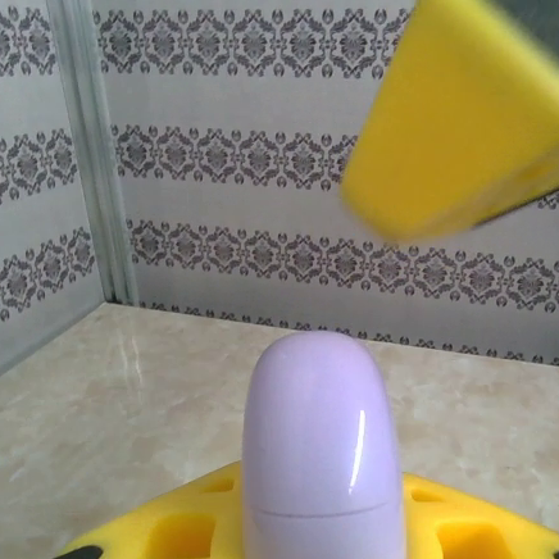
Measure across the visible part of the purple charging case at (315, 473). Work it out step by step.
Physical size ≈ 1.9 cm
Endpoints: (242, 477), (399, 470)
Size in pixels = √((399 − 242)² + (477 − 470)²) = 157 px
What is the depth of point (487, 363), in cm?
59.8
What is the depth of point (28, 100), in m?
0.595
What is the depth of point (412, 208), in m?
0.086
